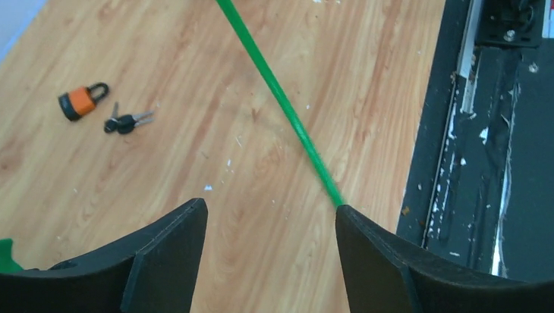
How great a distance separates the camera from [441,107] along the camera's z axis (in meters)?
0.408

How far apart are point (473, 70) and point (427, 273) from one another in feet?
1.419

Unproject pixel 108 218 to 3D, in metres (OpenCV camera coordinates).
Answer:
(-0.217, 0.080, 0.411)

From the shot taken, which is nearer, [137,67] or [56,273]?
[56,273]

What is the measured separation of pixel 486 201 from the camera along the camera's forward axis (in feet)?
1.147

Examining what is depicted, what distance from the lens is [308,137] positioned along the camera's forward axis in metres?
0.388

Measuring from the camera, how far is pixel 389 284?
8.0 centimetres

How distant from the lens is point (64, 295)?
0.051 metres

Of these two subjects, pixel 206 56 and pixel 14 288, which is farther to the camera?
pixel 206 56

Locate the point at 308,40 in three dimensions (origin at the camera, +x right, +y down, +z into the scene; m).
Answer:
(0.045, -0.168, 0.481)

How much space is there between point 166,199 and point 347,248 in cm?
33.0

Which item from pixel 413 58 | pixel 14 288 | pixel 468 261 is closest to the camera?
pixel 14 288

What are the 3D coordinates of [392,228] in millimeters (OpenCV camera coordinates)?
(124, 78, 354)

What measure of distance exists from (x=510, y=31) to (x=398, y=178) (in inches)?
9.63

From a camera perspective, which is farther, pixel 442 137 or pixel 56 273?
pixel 442 137

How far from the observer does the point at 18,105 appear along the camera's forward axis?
521mm

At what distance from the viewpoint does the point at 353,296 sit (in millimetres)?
115

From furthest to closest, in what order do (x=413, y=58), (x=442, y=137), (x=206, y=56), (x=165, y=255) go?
(x=206, y=56), (x=413, y=58), (x=442, y=137), (x=165, y=255)

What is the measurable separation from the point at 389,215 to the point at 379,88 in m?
0.167

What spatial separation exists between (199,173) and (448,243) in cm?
29.6

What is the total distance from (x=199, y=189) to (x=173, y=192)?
36 mm

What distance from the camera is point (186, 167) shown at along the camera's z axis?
425mm

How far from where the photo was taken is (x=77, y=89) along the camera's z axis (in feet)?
1.604
